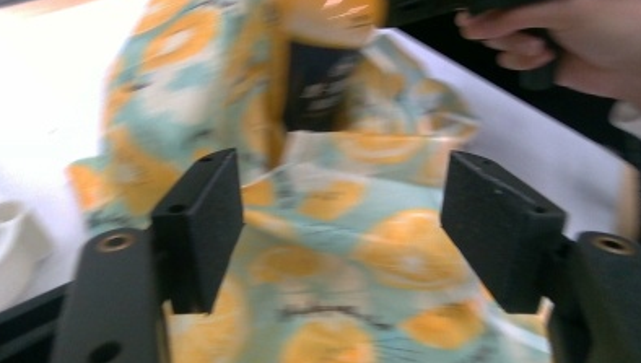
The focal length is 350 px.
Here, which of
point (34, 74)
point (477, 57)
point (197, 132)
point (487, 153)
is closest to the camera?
point (197, 132)

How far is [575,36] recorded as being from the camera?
235 millimetres

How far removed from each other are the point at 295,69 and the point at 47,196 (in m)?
0.173

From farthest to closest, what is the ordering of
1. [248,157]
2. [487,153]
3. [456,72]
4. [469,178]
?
[456,72]
[487,153]
[248,157]
[469,178]

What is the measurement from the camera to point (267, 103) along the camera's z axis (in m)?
0.205

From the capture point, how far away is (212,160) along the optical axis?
0.331 feet

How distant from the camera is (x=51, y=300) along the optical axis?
68 millimetres

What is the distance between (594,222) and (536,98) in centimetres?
20.9

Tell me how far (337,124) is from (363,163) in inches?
1.66

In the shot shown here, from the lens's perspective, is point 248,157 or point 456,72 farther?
point 456,72

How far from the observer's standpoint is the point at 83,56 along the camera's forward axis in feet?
0.988

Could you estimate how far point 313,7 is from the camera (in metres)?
0.172

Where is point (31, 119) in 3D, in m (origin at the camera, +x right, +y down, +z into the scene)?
(-0.206, -0.044, 0.250)

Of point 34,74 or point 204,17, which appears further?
point 34,74

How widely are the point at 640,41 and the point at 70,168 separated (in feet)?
1.192

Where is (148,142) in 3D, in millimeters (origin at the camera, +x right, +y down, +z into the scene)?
(-80, -18, 163)

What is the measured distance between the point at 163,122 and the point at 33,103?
0.565 ft

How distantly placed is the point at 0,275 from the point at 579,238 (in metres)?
0.219

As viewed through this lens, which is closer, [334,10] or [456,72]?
[334,10]

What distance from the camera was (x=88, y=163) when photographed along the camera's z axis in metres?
0.211

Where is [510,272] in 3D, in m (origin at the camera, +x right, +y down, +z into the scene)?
(0.043, 0.021, 0.079)

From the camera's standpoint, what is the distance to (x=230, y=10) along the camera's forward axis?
0.172 metres

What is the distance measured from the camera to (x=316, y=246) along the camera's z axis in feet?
0.592
